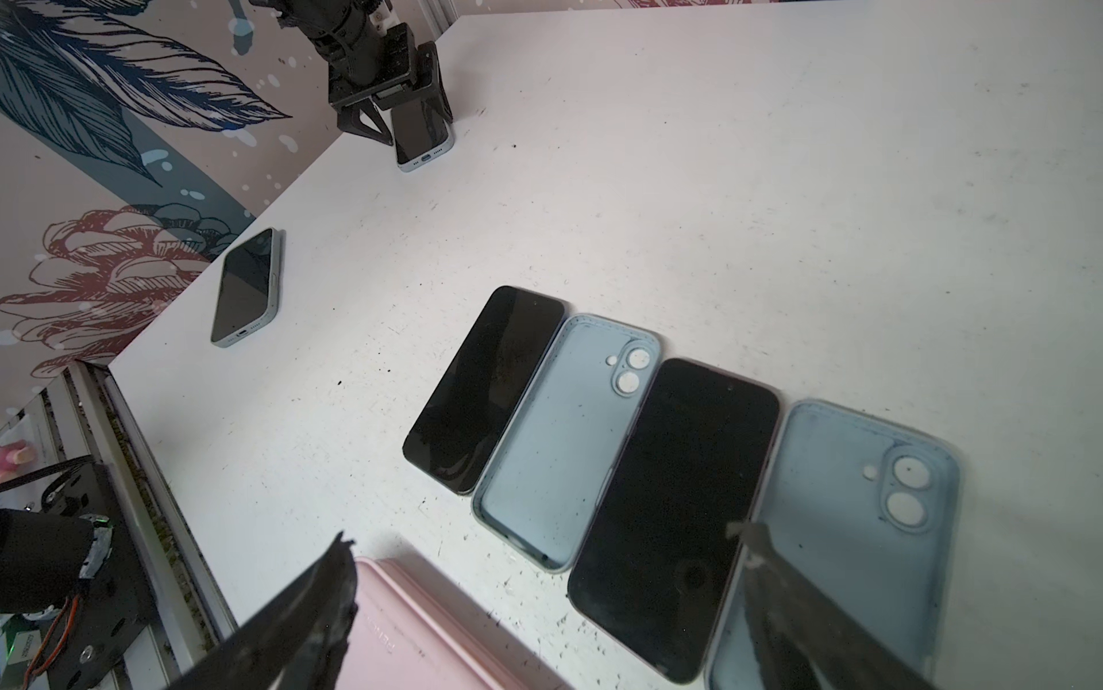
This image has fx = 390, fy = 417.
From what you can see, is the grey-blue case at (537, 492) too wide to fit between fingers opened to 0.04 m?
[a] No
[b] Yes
b
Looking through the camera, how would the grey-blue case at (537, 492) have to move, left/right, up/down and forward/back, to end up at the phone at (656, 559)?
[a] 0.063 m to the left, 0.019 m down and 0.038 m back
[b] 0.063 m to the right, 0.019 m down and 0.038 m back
b
